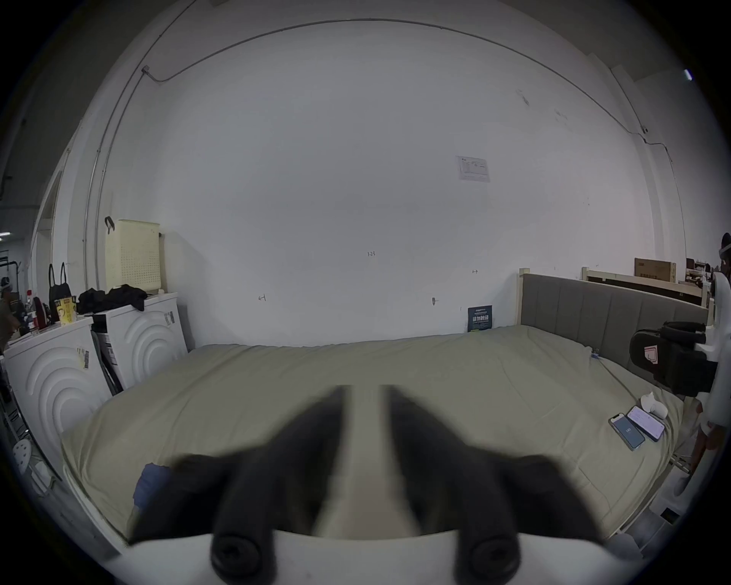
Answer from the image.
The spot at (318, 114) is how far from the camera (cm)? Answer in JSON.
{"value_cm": 101.7}
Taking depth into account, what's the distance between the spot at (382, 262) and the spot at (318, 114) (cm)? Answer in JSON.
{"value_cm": 101.9}
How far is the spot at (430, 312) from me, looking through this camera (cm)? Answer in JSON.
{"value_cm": 121.0}
